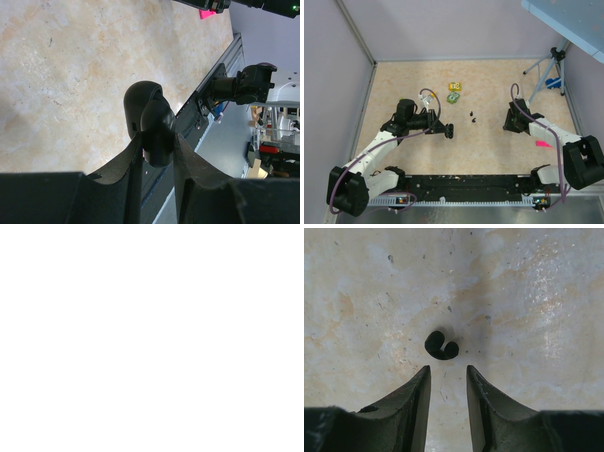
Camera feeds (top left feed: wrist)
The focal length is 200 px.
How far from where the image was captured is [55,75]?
239mm

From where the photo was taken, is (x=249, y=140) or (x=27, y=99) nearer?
(x=27, y=99)

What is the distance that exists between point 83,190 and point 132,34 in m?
0.324

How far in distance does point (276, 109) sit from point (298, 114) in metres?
0.126

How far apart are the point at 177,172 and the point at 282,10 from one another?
0.309 meters

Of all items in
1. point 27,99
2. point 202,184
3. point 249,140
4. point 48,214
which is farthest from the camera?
point 249,140

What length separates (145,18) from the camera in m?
0.347

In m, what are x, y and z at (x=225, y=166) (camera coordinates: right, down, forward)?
(0.253, 0.183, 0.671)

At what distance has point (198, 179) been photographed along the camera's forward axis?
0.237 feet

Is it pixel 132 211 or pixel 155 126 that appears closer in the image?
pixel 132 211

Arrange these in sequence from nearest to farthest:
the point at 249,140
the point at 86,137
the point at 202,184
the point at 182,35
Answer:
the point at 202,184
the point at 86,137
the point at 182,35
the point at 249,140

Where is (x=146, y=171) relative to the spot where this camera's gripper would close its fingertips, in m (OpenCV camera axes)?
(-0.013, 0.091, 0.223)

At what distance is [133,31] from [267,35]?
1.890ft

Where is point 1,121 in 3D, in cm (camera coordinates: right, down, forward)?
(-14.5, 1.0, 20.3)

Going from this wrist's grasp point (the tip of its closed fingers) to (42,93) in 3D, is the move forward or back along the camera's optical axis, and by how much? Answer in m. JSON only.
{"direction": "forward", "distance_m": 0.081}

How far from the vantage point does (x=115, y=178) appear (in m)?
0.073

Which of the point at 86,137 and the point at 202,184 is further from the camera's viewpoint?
the point at 86,137

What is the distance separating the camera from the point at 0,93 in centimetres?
20.1

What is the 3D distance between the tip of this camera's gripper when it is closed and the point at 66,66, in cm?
16.5

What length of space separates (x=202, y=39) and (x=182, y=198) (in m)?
0.493

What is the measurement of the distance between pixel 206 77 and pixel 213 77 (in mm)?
32

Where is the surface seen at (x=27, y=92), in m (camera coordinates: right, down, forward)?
(-0.129, -0.021, 0.219)

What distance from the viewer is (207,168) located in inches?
3.39

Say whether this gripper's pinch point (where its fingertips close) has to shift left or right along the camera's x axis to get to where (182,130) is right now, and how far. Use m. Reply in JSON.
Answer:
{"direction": "right", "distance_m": 0.068}

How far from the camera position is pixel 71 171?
0.864 feet

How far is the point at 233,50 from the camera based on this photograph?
0.678m

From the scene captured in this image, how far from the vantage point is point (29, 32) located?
21.6 cm
